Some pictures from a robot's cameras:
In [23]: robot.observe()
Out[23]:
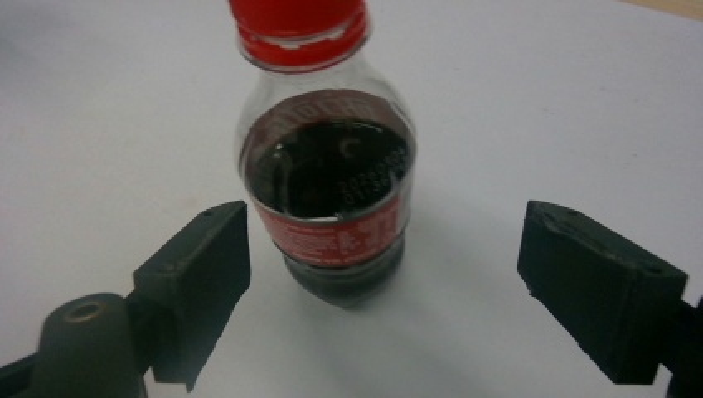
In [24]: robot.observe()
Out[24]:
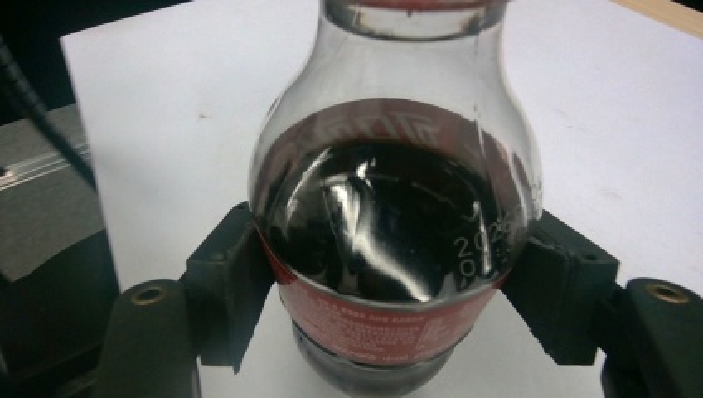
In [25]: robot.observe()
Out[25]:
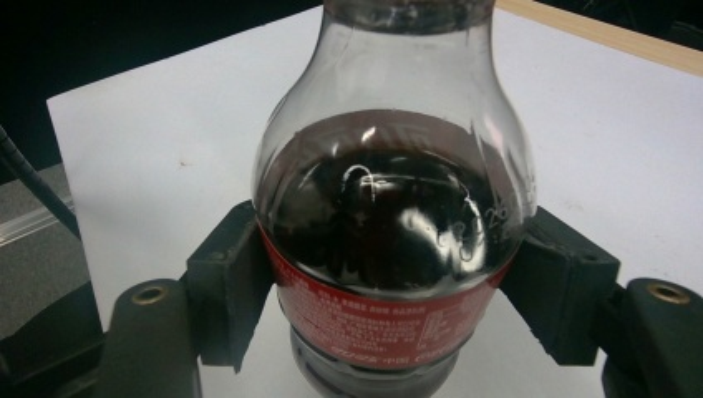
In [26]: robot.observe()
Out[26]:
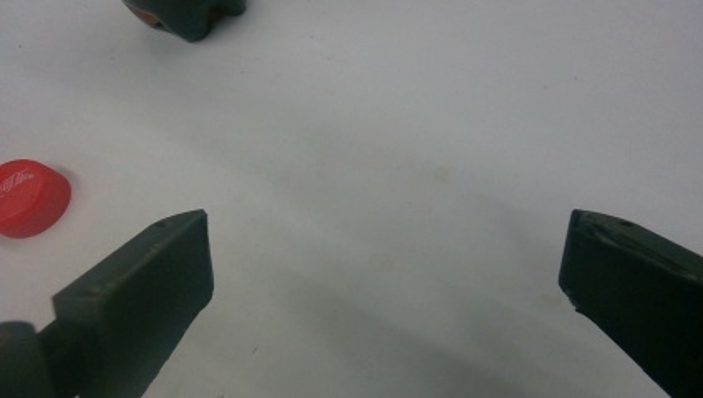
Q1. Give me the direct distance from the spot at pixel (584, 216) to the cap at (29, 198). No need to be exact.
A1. about 18cm

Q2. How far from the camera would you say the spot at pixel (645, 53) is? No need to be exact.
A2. about 16cm

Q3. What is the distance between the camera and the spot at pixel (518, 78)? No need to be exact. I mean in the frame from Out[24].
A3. about 29cm

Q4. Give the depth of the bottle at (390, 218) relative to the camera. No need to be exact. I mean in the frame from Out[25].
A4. about 7cm

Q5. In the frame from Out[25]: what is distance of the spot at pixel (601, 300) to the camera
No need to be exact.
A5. about 7cm

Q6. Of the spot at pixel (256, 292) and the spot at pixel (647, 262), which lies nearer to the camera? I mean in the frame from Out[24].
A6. the spot at pixel (256, 292)

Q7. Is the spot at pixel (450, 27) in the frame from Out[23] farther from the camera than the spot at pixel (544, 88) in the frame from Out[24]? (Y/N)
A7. Y

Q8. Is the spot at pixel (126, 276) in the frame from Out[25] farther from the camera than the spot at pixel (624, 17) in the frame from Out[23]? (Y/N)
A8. N

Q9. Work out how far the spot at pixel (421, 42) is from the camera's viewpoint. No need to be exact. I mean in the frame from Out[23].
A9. about 31cm

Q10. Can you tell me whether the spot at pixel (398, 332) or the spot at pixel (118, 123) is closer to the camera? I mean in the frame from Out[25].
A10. the spot at pixel (398, 332)

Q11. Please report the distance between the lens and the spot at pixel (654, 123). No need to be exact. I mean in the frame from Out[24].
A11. about 25cm

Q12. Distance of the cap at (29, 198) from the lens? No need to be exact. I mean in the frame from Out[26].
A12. about 13cm

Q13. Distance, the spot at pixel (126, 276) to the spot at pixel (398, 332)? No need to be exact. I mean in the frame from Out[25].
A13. about 21cm

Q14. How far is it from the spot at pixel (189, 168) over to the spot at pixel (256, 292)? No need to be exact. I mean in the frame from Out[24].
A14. about 19cm

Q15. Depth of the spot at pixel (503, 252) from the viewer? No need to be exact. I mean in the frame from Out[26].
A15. about 12cm

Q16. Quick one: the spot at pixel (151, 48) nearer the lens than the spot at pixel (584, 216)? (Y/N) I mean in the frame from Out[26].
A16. N

